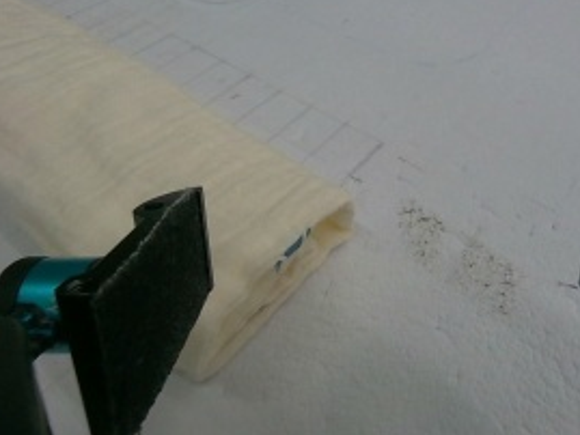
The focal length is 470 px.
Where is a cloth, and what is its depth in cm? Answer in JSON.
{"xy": [76, 134], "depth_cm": 17.2}
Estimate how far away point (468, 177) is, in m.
0.19
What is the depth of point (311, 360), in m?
0.14
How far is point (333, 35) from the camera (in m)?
0.26
